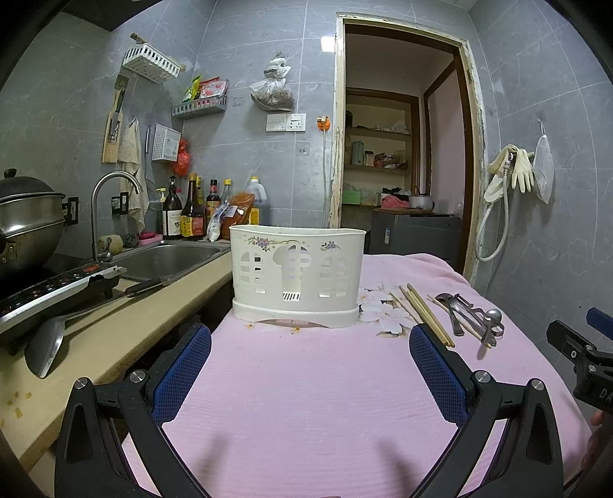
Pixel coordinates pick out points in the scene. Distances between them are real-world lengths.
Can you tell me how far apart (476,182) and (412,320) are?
97.7cm

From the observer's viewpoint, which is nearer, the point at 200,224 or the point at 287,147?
the point at 200,224

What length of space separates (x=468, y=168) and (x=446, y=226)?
0.44 m

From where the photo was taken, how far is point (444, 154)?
4.935 feet

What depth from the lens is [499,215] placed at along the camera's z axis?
0.85 m

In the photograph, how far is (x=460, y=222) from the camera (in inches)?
50.38

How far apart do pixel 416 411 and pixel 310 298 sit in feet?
0.63

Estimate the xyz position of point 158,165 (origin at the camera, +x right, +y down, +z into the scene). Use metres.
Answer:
(-0.652, -0.405, 0.820)

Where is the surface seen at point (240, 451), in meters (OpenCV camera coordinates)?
(-0.049, 0.140, 0.123)

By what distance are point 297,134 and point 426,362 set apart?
3.276 ft

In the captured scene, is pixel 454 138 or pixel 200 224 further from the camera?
pixel 454 138

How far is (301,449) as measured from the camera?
0.13 meters

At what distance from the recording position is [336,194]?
96.0cm

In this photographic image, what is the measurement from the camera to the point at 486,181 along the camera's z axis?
842 mm

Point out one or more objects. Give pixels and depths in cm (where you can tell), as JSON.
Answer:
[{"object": "hob", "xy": [49, 290]}, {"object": "pot", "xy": [27, 222]}, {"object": "spatula", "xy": [49, 344]}, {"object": "white plastic utensil holder", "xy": [296, 275], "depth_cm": 29.7}, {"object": "pink cloth", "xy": [307, 383], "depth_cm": 20.6}, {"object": "sink", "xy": [164, 261], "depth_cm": 76.9}]

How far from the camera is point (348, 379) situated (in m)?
0.21

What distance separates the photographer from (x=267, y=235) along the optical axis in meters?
0.29

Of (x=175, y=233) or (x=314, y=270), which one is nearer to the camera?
(x=314, y=270)
